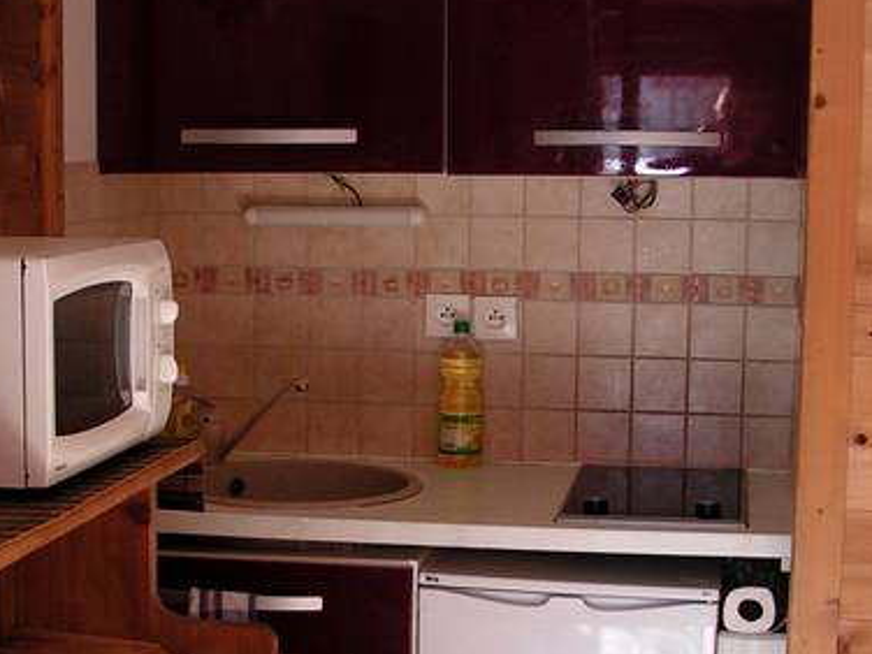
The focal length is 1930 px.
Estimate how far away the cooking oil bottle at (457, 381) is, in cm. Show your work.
Endpoints: (461, 315), (460, 466)
Real size ≈ 28.2 cm
Size in pixels = √((461 - 460)² + (466 - 315)²) = 151 px
Distance = focal length × real size / size in pixels = 1930 × 28.2 / 151 = 360.4 cm
